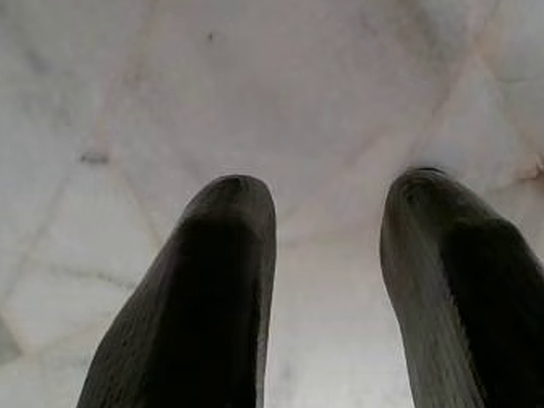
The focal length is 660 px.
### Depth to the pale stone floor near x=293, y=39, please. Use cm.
68.2 centimetres

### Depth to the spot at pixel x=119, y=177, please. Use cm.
72.7 centimetres

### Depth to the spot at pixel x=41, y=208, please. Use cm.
74.7 centimetres

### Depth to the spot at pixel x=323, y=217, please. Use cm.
68.2 centimetres

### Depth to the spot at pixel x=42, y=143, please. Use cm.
74.4 centimetres

